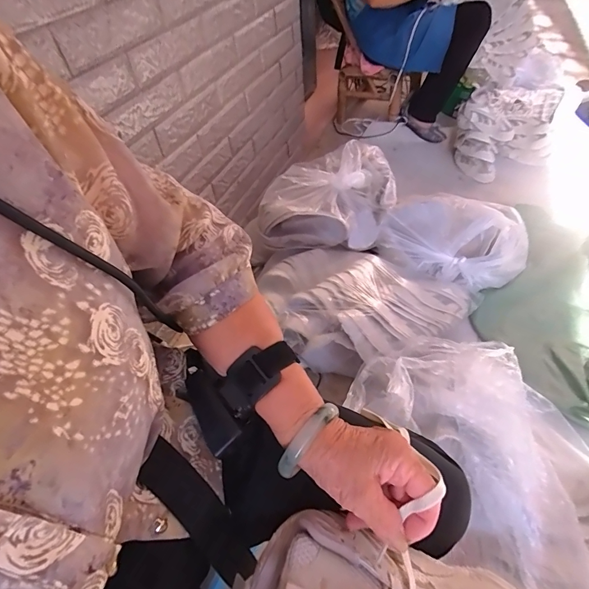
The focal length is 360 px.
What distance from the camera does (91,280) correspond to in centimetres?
19.0

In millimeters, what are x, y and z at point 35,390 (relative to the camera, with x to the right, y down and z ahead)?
(-107, 40, 151)

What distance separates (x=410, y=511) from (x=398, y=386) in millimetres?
285

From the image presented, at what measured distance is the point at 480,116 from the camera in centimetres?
133.5

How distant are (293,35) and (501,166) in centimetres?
97.9

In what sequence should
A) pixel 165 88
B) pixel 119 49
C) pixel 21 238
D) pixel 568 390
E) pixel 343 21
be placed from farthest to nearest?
pixel 343 21 → pixel 568 390 → pixel 165 88 → pixel 119 49 → pixel 21 238

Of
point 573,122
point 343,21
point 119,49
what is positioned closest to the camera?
point 119,49

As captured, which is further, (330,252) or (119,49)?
(330,252)

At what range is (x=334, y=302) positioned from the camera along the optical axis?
774mm

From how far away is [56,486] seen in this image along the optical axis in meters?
0.158

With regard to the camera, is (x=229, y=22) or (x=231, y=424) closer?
(x=231, y=424)

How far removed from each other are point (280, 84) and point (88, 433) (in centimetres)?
122.7

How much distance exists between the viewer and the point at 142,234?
25.2 cm

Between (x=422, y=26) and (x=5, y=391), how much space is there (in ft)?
5.742

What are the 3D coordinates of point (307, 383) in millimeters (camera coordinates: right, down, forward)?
(10, 73, 294)

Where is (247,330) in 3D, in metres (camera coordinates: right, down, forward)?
(-0.038, 0.029, 0.294)

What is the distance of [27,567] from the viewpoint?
15.1 centimetres

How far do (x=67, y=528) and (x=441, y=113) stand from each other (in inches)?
73.92

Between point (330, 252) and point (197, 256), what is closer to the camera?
point (197, 256)

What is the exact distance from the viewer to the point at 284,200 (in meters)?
0.876

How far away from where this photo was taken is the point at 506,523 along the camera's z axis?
52.9 centimetres

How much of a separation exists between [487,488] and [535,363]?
43.0 cm

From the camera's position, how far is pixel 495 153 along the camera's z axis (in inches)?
53.80
